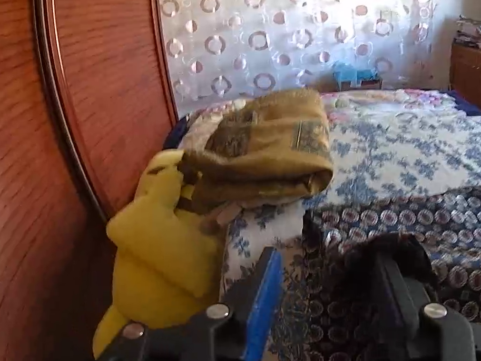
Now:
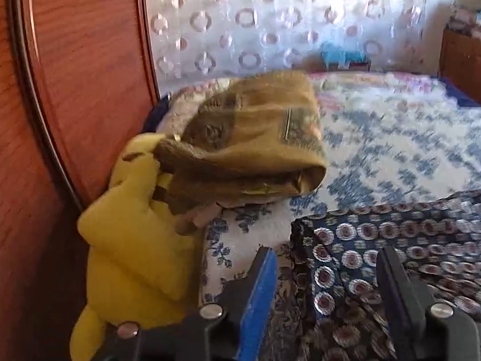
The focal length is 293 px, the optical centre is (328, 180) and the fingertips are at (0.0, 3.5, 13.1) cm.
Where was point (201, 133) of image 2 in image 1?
[222, 144]
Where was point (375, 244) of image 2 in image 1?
[376, 227]
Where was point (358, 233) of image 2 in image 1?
[361, 218]
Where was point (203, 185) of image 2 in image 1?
[225, 188]
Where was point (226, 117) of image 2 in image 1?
[244, 130]
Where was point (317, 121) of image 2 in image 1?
[325, 132]
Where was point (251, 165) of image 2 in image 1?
[266, 169]
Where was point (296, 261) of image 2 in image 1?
[307, 250]
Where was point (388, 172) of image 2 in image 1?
[391, 175]
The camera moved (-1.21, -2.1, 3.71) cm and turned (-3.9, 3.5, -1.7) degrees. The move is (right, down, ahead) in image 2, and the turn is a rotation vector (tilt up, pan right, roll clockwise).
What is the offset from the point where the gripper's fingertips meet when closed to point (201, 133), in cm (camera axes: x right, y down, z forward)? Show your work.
Same point in image 1: (222, 144)
Lens distortion: too large to triangulate
Estimated depth ~ 31.8 cm
Right of the camera ~ -14.9 cm
Down from the camera ~ -5.5 cm
Offset = (right, down, depth) - fingertips = (-14.9, -5.5, 31.8) - (0.0, 3.5, 13.1) = (-14.9, -9.0, 18.7) cm
Between the fingers? no
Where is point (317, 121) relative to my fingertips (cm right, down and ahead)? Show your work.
Same point in image 1: (325, 132)
Lens distortion: too large to triangulate
Estimated depth ~ 33.2 cm
Right of the camera = (x - centre x) * depth / focal length = (317 - 328) * 33.2 / 293 = -1.2 cm
Down from the camera = (y - centre y) * depth / focal length = (121 - 180) * 33.2 / 293 = -6.7 cm
Offset = (right, down, depth) - fingertips = (-1.2, -6.7, 33.2) - (0.0, 3.5, 13.1) = (-1.2, -10.2, 20.1) cm
Between the fingers? no
